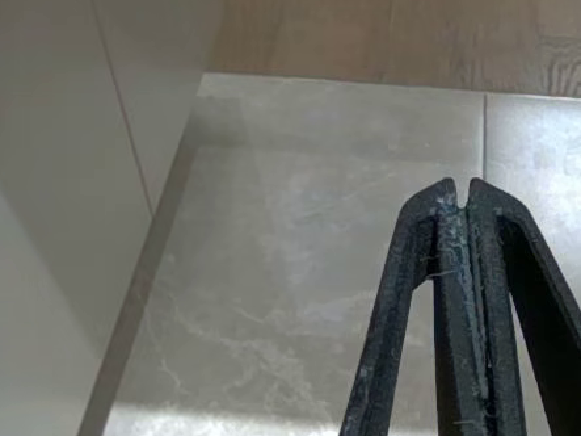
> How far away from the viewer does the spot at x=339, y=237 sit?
approximately 102.8 cm
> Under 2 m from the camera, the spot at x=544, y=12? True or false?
true
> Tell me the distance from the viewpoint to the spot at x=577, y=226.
approximately 102.0 cm
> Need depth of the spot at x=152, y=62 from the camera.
approximately 90.4 cm
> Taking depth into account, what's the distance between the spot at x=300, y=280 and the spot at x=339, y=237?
approximately 7.7 cm
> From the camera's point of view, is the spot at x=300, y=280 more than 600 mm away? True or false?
true
